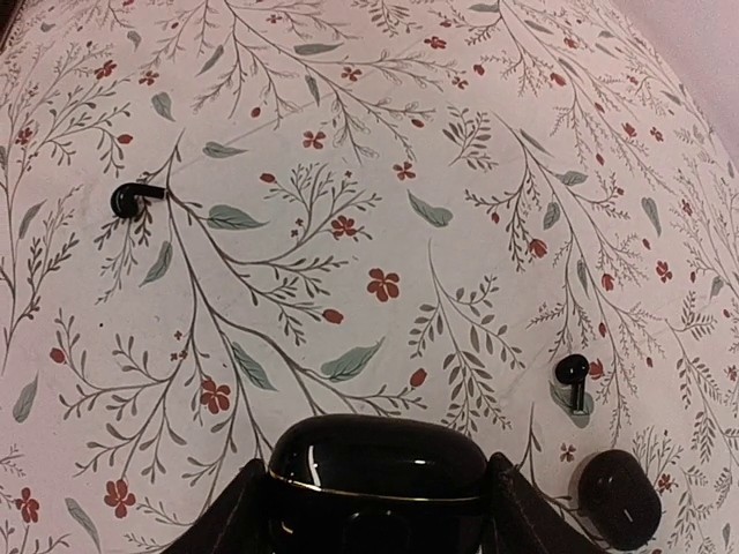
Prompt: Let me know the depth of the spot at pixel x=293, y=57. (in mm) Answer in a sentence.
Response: Relative to the camera, the spot at pixel x=293, y=57 sits at a depth of 236 millimeters.

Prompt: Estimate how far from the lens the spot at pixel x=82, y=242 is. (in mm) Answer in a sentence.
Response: The camera is separated from the spot at pixel x=82, y=242 by 175 millimeters.

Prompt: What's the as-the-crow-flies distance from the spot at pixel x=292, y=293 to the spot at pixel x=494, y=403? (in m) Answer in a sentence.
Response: The vector from the spot at pixel x=292, y=293 to the spot at pixel x=494, y=403 has a length of 0.111 meters.

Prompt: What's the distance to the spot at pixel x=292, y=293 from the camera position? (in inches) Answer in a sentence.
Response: The spot at pixel x=292, y=293 is at a depth of 7.2 inches.

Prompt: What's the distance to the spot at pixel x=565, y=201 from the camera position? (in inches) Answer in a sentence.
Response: In camera coordinates, the spot at pixel x=565, y=201 has a depth of 8.9 inches.

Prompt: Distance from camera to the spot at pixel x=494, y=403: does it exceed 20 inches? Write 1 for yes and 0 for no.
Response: 0

